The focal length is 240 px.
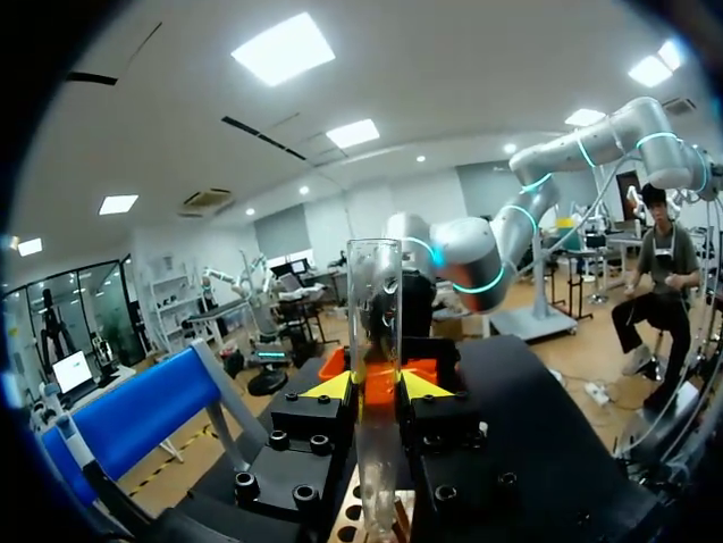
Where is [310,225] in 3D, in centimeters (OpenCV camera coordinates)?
(-124.4, -112.1, 571.7)

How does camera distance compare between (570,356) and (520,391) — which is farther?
(570,356)

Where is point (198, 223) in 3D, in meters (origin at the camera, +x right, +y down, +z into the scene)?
(-3.565, -1.088, 4.308)

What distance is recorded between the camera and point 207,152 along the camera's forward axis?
2.123 meters

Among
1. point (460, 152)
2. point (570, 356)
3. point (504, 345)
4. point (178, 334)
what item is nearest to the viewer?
point (504, 345)

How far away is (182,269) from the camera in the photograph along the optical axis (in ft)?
12.775

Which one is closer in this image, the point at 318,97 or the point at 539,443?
the point at 539,443

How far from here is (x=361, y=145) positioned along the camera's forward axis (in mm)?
3322

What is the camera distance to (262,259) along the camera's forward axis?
3.386 meters

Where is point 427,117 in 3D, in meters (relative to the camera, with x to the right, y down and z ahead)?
(0.836, -2.053, 2.640)

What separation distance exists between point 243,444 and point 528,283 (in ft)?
14.828

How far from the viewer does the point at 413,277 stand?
25.2cm

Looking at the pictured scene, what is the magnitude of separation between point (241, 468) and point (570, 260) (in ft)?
8.658

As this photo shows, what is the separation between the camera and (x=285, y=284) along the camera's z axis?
2493 millimetres

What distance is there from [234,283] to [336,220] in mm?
3398

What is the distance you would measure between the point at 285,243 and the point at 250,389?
16.182ft

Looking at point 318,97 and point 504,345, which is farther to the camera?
point 318,97

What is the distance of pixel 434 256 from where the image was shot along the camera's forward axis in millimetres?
377

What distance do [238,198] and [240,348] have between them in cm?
275.3

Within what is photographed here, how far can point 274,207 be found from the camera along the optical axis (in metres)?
5.252

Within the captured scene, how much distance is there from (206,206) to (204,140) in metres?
2.251

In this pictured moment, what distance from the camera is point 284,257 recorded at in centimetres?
599.5

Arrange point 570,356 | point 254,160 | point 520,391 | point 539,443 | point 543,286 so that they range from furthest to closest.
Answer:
point 254,160 → point 543,286 → point 570,356 → point 520,391 → point 539,443
